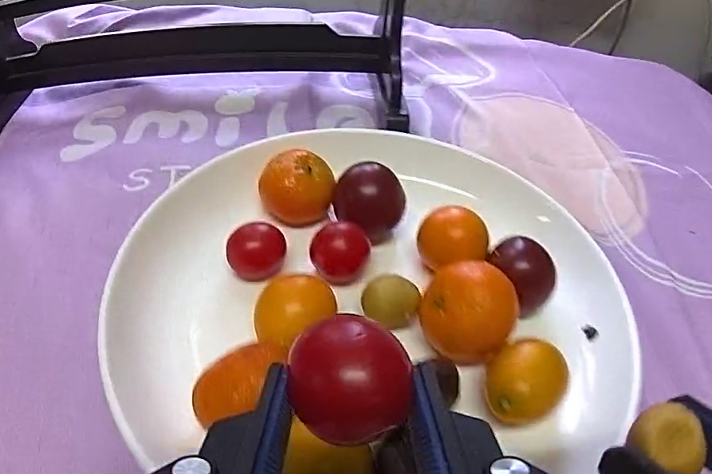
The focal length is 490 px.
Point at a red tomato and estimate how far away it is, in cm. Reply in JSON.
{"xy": [352, 380], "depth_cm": 10.6}
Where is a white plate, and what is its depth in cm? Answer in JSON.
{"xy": [164, 292], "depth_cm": 23.0}
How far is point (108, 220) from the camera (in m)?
0.270
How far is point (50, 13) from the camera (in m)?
0.442
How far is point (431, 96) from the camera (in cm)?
39.3
